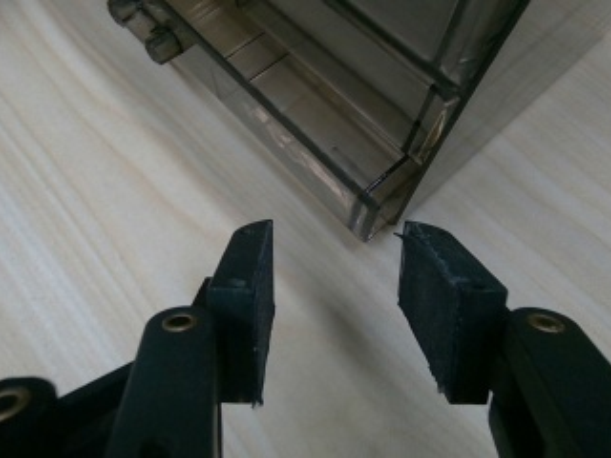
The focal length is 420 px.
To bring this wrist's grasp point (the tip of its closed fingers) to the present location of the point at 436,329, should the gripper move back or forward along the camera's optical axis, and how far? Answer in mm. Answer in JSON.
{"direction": "back", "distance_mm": 29}

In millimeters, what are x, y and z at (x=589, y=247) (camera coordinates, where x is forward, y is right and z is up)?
(146, 100, -6)

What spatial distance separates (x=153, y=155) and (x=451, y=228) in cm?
11.4

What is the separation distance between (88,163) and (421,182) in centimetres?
12.3

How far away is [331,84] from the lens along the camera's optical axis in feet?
0.531

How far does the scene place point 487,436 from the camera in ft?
0.415

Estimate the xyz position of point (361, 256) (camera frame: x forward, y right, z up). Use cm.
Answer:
(14.5, 2.0, -1.0)

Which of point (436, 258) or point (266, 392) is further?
point (266, 392)

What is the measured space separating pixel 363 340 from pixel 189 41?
11.8 centimetres

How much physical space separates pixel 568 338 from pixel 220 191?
0.387ft

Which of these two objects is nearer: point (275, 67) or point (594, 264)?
point (594, 264)

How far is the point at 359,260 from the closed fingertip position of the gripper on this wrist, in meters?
0.034

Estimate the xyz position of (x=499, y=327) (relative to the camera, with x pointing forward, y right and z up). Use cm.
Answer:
(7.4, 3.4, -1.8)

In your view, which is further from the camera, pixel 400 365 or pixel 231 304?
pixel 400 365

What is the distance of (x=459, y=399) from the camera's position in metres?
0.079

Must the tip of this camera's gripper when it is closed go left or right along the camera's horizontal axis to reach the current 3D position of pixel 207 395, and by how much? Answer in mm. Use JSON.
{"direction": "left", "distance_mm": 21}

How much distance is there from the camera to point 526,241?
147 millimetres

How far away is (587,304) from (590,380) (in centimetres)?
10.0

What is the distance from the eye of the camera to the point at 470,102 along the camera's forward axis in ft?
0.276

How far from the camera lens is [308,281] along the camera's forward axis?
5.59 inches

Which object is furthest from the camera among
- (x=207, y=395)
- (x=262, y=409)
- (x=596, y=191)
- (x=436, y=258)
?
(x=596, y=191)

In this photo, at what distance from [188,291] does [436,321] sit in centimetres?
8.8

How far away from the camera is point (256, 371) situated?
0.252ft

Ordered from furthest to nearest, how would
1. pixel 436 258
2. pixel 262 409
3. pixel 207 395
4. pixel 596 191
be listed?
pixel 596 191, pixel 262 409, pixel 436 258, pixel 207 395

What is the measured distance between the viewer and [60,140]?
0.161 m

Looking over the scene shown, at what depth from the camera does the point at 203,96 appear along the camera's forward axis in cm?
16.7

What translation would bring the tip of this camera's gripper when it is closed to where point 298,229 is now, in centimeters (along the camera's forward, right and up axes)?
(3.6, -1.0, 0.8)
